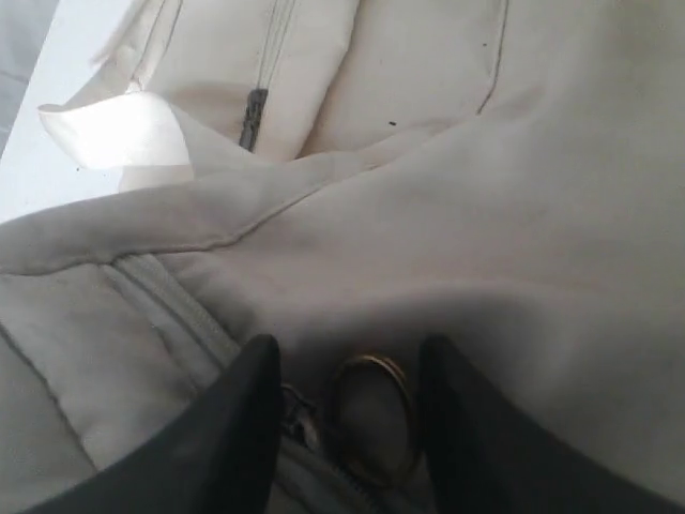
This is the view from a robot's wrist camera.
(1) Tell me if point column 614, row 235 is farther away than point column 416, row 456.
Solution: yes
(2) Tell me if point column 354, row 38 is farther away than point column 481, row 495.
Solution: yes
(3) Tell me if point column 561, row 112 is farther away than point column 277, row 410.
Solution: yes
